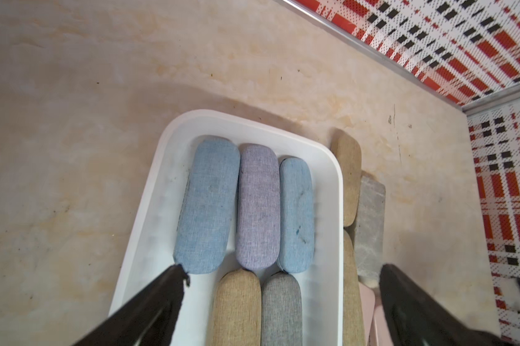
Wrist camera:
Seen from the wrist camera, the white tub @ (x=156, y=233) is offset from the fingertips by 15 cm left.
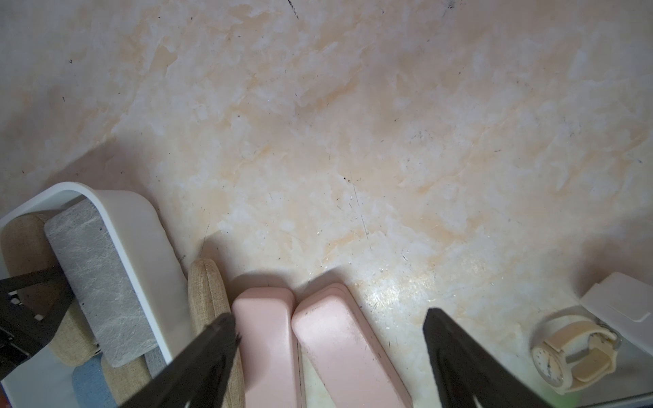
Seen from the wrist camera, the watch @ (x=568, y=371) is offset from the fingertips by 21 cm right.
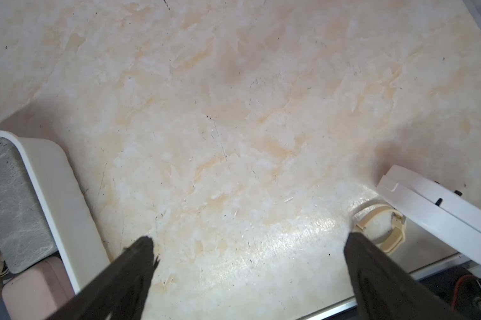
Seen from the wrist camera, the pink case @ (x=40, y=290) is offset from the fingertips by 27 cm left.
